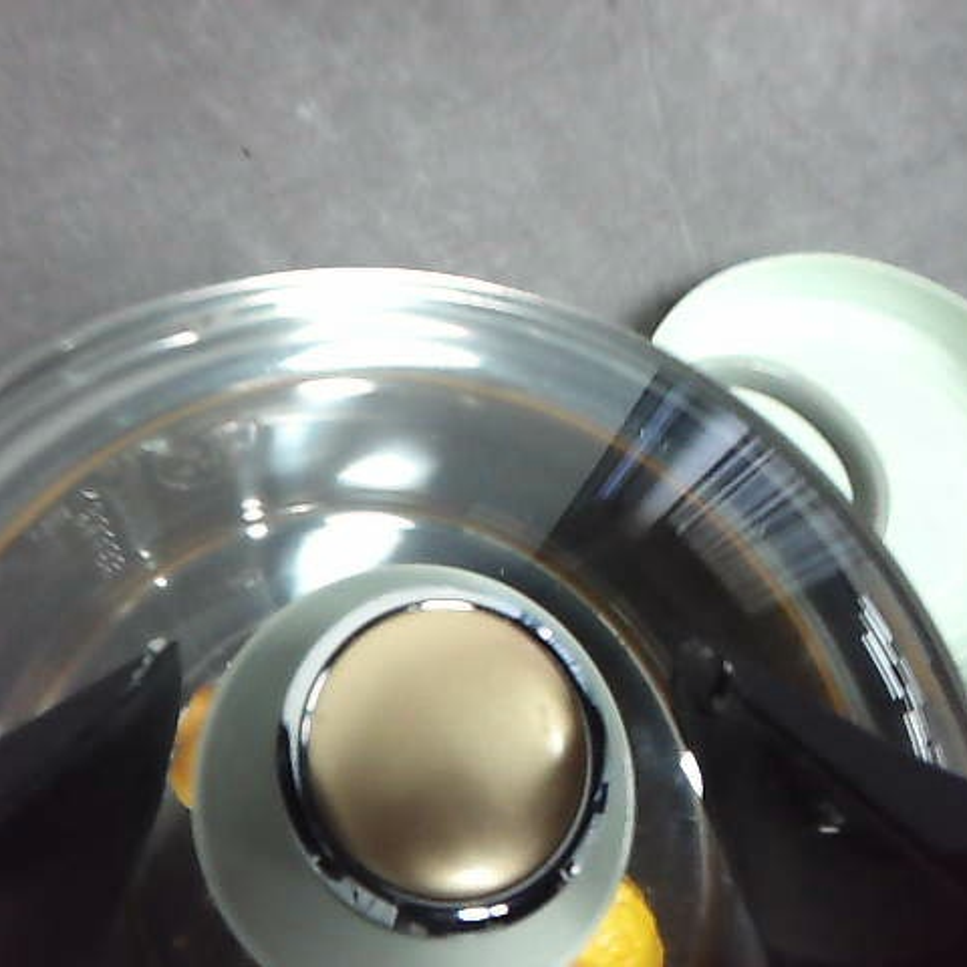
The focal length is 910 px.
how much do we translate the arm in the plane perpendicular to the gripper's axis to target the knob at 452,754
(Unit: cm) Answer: 0.3 centimeters right, 0.6 centimeters down.
